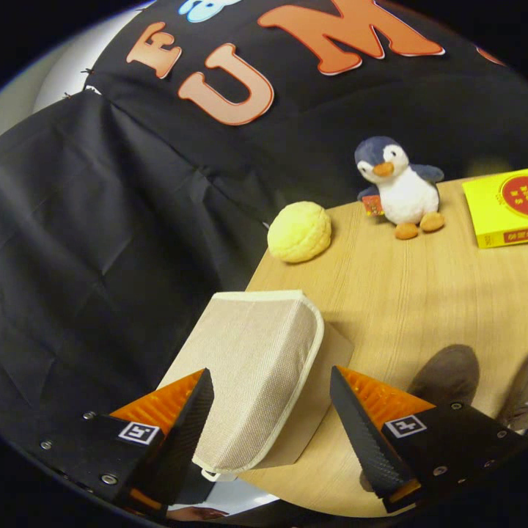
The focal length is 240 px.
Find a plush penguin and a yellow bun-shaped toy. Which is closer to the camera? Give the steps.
Plush penguin: pixel (401, 191), depth: about 38.6 cm
Yellow bun-shaped toy: pixel (299, 231), depth: about 52.9 cm
Compare the depths: 38.6 < 52.9
Closer to the camera: plush penguin
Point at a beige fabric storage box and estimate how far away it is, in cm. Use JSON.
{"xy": [251, 345], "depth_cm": 26.8}
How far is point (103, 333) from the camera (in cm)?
66.2
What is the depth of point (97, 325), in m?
0.652
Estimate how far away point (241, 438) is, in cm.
19.2
